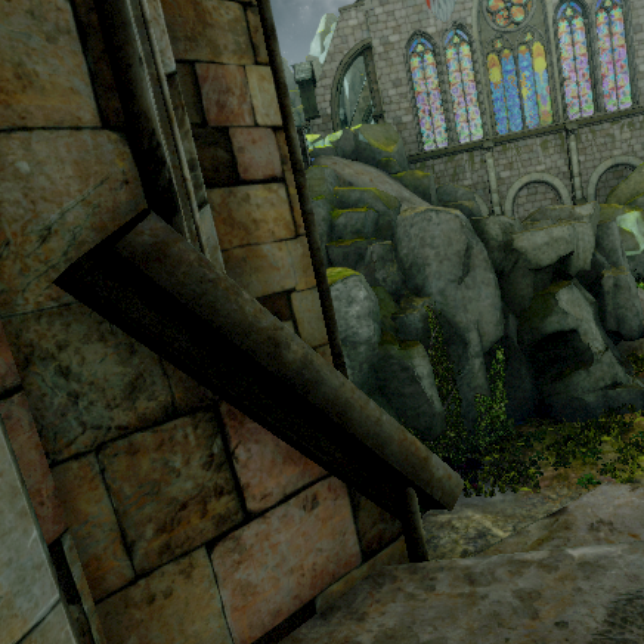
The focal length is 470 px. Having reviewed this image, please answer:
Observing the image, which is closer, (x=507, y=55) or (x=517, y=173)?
(x=517, y=173)

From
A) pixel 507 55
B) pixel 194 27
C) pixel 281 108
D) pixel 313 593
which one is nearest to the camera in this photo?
pixel 313 593

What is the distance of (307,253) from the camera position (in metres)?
4.09

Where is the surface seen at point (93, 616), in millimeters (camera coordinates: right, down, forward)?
(-676, 889, 1537)

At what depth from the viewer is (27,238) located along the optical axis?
4.69 feet

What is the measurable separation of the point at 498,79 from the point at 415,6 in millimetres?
31483

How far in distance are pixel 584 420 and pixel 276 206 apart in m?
14.9

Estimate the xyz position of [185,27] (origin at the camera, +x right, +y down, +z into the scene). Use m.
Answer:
(-0.96, -2.13, 3.51)

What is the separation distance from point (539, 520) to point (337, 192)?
67.9ft

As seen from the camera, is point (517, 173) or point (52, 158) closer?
point (52, 158)

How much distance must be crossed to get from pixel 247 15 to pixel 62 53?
2.81 m

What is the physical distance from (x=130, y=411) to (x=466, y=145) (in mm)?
30030

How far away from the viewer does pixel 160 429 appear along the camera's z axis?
5.34 feet

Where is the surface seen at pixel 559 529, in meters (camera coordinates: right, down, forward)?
(1.10, 0.95, 2.07)

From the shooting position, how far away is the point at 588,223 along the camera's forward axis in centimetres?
1695

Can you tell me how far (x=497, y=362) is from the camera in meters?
16.1

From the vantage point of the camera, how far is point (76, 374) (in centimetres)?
150

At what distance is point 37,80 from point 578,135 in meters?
31.7

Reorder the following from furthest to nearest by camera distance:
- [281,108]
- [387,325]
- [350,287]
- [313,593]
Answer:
[387,325]
[350,287]
[281,108]
[313,593]

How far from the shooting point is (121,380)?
1.57 metres

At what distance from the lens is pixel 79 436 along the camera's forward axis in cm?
151

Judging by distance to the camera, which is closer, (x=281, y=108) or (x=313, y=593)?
(x=313, y=593)

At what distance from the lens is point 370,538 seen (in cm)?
210
